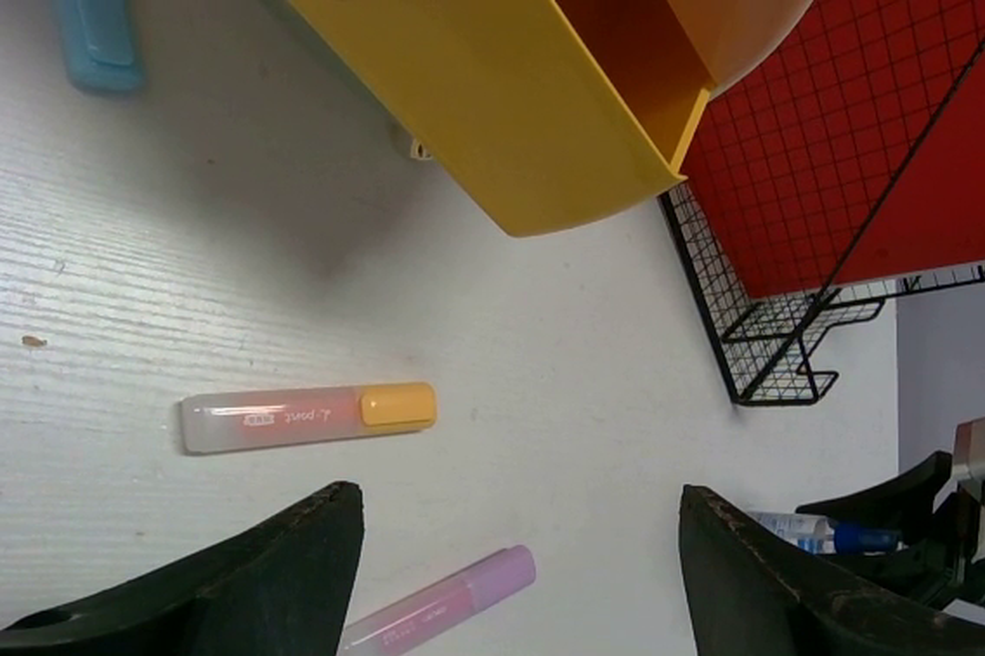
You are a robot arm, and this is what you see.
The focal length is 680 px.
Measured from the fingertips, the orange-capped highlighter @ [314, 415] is 0.182 m away.
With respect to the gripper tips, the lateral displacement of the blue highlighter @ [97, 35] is 0.158 m left.
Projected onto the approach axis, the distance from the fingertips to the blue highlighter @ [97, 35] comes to 0.182 m.
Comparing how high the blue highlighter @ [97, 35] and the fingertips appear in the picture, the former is higher.
